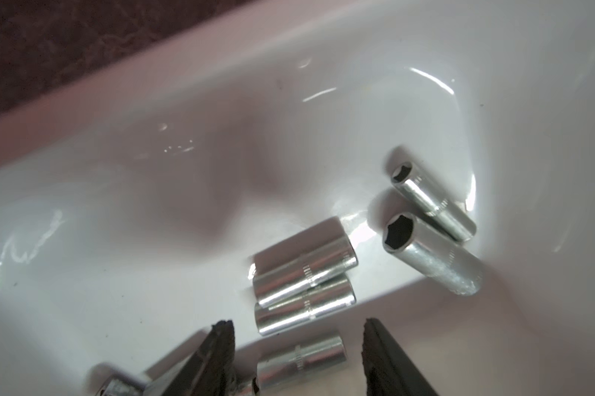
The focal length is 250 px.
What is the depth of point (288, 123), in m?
0.10
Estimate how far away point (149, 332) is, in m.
0.13
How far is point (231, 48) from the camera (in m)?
0.09
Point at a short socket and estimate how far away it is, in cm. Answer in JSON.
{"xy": [411, 179], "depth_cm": 10.4}
